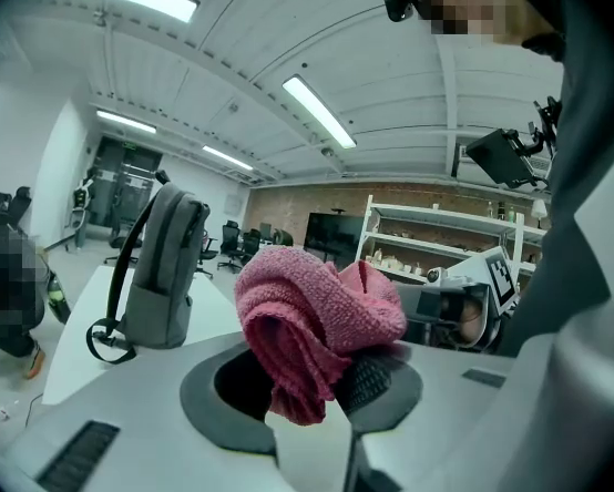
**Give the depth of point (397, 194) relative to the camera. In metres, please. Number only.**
2.85

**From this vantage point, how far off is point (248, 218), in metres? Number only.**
5.54

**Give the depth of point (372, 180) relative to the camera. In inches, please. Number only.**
121

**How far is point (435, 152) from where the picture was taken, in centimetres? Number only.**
209

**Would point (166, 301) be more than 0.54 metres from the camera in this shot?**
no

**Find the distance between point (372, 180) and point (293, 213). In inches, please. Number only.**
85

